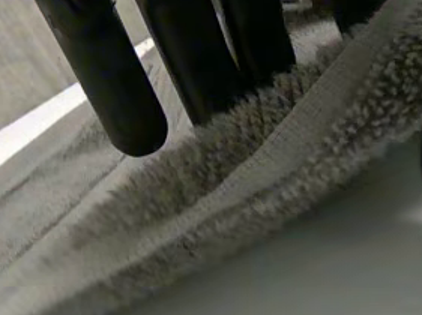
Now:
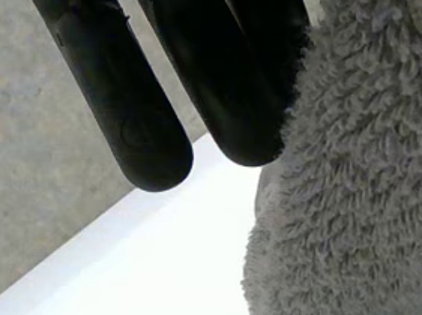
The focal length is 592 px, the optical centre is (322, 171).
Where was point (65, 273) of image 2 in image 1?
out of view
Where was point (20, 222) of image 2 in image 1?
out of view
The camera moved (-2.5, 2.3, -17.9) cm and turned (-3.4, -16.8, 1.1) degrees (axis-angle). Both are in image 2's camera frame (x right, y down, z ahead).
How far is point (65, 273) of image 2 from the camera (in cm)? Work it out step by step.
In image 1: out of view, so can't triangulate
Estimated depth ≈ 56.9 cm
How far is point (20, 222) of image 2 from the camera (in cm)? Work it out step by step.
In image 1: out of view, so can't triangulate
Estimated depth ≈ 66.3 cm
